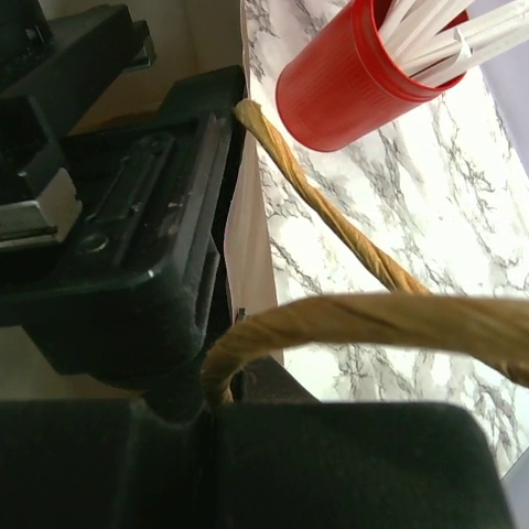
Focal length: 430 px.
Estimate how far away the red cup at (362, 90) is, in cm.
38.0
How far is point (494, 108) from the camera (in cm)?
58.8
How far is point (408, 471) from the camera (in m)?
0.03
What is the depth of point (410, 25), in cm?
34.3
